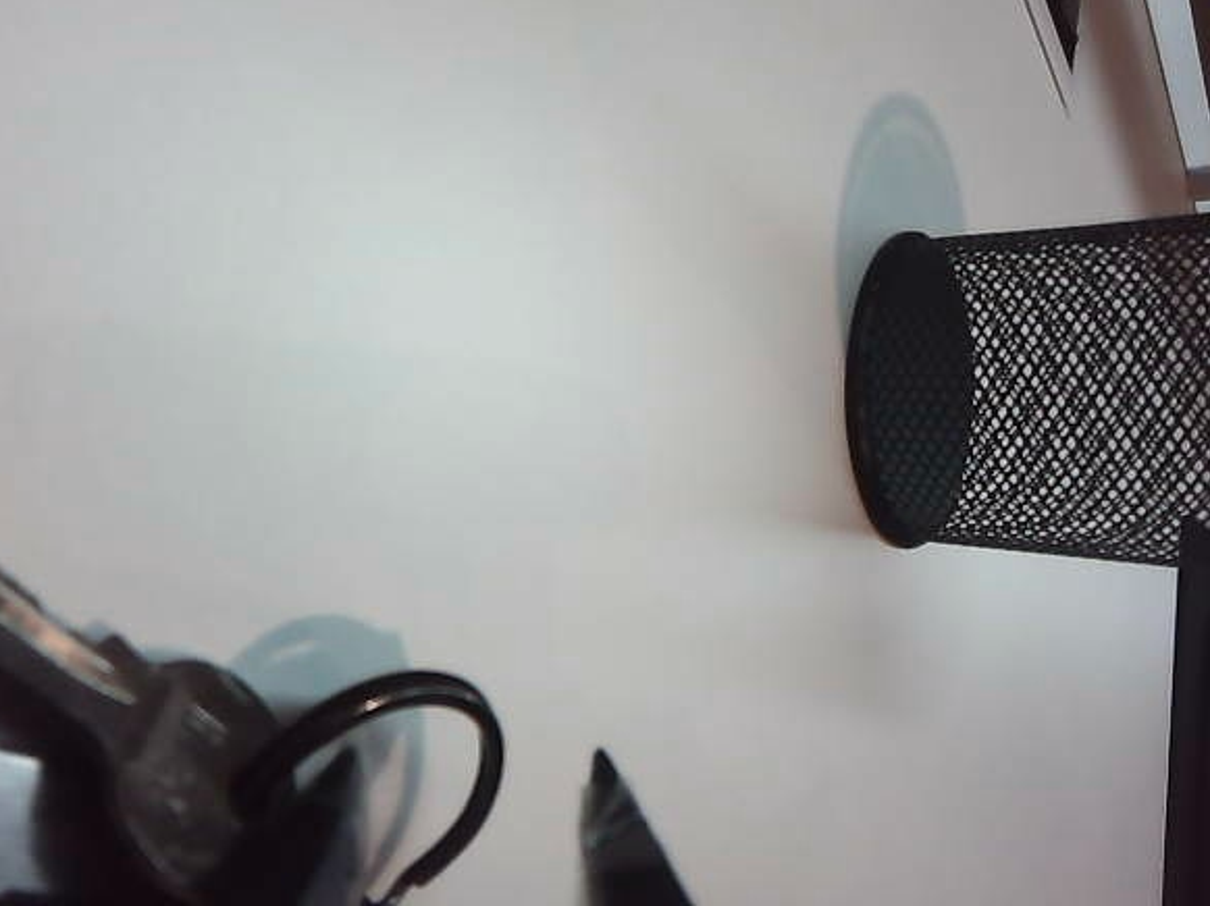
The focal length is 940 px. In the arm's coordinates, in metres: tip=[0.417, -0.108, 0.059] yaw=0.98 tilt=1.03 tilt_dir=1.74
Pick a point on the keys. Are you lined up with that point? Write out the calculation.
Keys: pixel (144, 771)
Going straight down, the gripper lands at: (356, 756)
Error right in the image ≈ -0.021 m
Error up in the image ≈ 0.001 m
Image right, in the arm's axes = (cos(yaw), sin(yaw)) = (cos(0.98), sin(0.98)) = (0.557, 0.830)
Image up, in the arm's axes = (-sin(yaw), cos(yaw)) = (-0.830, 0.557)
Move = error right × image right + error up × image up = -0.021 × (0.557, 0.830) + 0.001 × (-0.830, 0.557) = (-0.013, -0.017) m
New position = tip + move = (0.417, -0.108) + (-0.013, -0.017) = (0.404, -0.125) m
Distance to move = √((-0.013)² + (-0.017)²) = 0.021 m
Lined up (within 0.02 m)? 0.021 ≥ 0.02, so no
